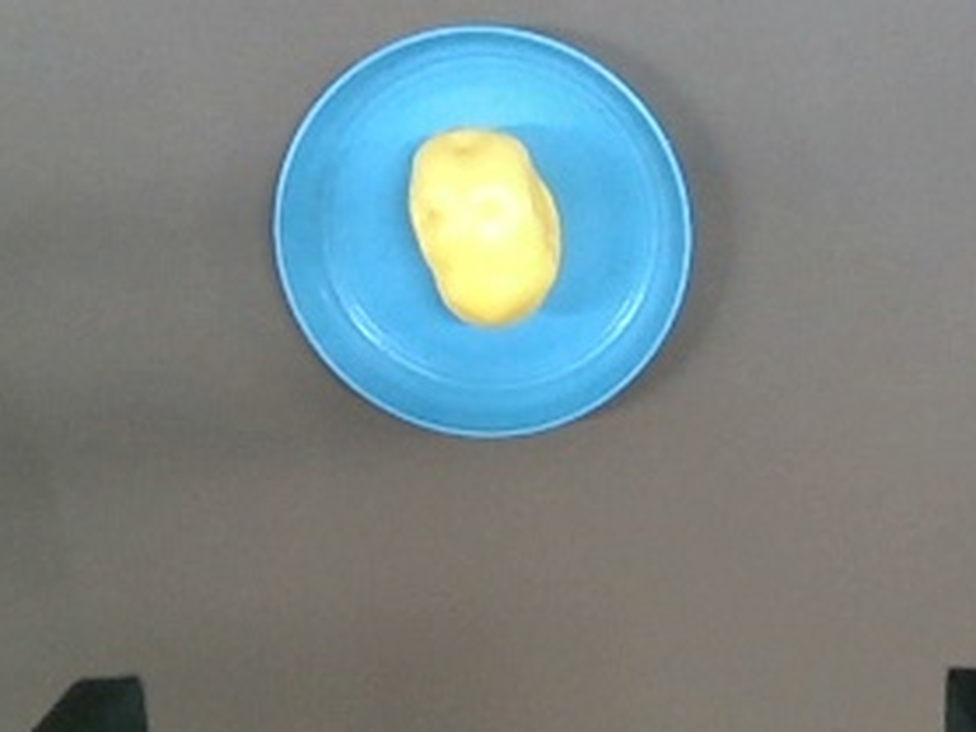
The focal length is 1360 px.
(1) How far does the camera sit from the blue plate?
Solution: 65.2 centimetres
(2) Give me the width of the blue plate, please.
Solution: 19.6 centimetres
